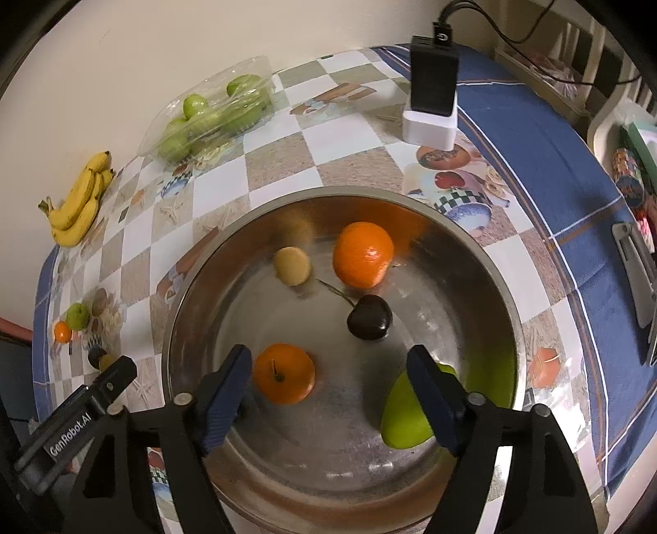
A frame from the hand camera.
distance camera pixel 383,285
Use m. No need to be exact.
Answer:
0.17 m or so.
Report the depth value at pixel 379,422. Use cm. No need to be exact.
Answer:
14 cm or so.
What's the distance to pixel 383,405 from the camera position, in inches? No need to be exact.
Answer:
6 in.
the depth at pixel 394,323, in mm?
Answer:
About 159 mm.
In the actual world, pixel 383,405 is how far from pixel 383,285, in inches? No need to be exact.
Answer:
3 in or so.
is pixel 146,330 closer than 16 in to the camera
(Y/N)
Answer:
Y.
